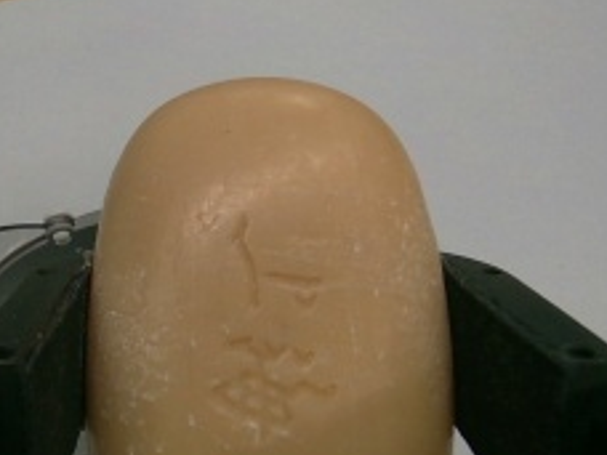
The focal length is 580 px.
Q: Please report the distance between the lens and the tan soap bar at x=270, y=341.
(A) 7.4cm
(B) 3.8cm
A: A
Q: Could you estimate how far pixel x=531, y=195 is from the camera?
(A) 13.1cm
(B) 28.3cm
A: B
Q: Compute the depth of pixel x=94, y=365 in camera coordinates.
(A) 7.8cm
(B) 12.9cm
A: A
